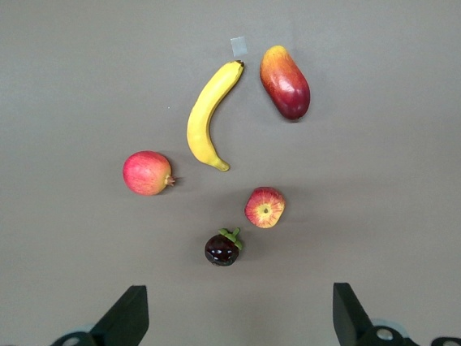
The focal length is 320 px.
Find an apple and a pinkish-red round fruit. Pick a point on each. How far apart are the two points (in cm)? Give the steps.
Apple: pixel (265, 203), depth: about 52.7 cm
Pinkish-red round fruit: pixel (147, 169), depth: about 51.8 cm
Gap in the image plane: about 20.4 cm
Depth gap = 52.7 - 51.8 = 0.9 cm
Total distance = sqrt(gap in the image plane^2 + depth gap^2) = sqrt(20.4^2 + 0.9^2) = 20.4 cm
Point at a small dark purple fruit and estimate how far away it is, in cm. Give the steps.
Position in the image: (222, 246)
Edges: (205, 247), (242, 247)
Apparent size = 242 - 205 = 37 px
Real size: about 6.5 cm
Distance from the camera = focal length * real size / apparent size = 320 * 6.5 / 37 = 56.2 cm
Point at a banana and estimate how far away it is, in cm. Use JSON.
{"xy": [228, 75], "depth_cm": 51.5}
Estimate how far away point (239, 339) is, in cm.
64.8
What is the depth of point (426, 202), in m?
0.580
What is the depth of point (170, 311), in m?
0.640
